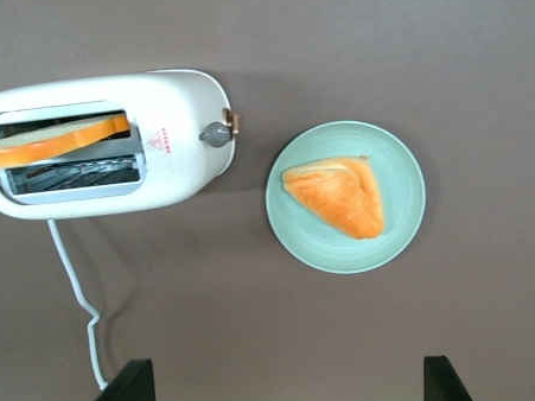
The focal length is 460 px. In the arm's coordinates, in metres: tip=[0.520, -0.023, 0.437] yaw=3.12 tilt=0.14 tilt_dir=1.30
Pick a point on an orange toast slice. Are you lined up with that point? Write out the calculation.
Orange toast slice: at (338, 186)
Where the gripper would land: (326, 148)
Gap right in the picture ≈ 0.014 m
Gap up in the picture ≈ -0.041 m
Picture right, in the arm's axes = (cos(yaw), sin(yaw)) = (cos(3.12), sin(3.12)) = (-1.000, 0.022)
Picture up, in the arm's axes = (-sin(yaw), cos(yaw)) = (-0.022, -1.000)
Move = gap right * picture right + gap up * picture up = 0.014 * (-1.000, 0.022) + (-0.041) * (-0.022, -1.000) = (-0.013, 0.041) m
Goal = tip + move = (0.520, -0.023) + (-0.013, 0.041) = (0.507, 0.018) m
Length of the move = sqrt((-0.013)^2 + 0.041^2) = 0.043 m
Lined up (within 0.02 m)? 0.043 >= 0.02, so no
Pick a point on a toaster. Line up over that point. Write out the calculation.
Toaster: at (176, 147)
Where the gripper would land: (326, 148)
Gap right in the picture ≈ -0.134 m
Gap up in the picture ≈ 0.029 m
Picture right, in the arm's axes = (cos(yaw), sin(yaw)) = (cos(3.12), sin(3.12)) = (-1.000, 0.022)
Picture up, in the arm's axes = (-sin(yaw), cos(yaw)) = (-0.022, -1.000)
Move = gap right * picture right + gap up * picture up = -0.134 * (-1.000, 0.022) + 0.029 * (-0.022, -1.000) = (0.133, -0.032) m
Goal = tip + move = (0.520, -0.023) + (0.133, -0.032) = (0.653, -0.055) m
Length of the move = sqrt(0.133^2 + (-0.032)^2) = 0.137 m
Lined up before moving (within 0.02 m)? 0.137 >= 0.02, so no
